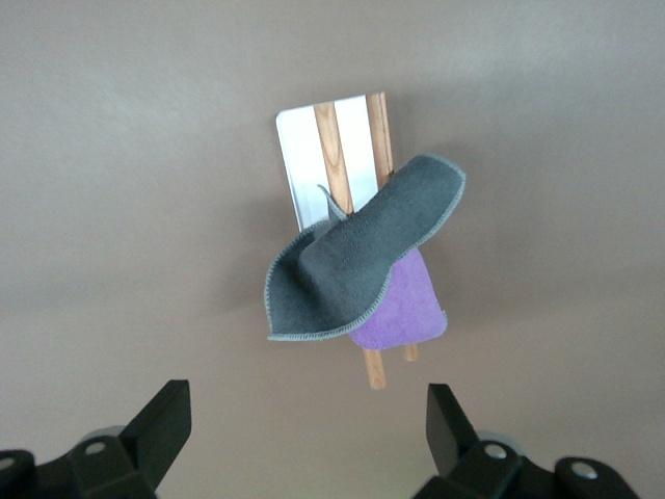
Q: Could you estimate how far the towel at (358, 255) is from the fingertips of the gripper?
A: approx. 15.2 centimetres
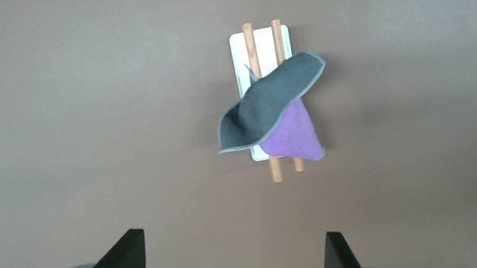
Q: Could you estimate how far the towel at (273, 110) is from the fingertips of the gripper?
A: approx. 29.8 centimetres
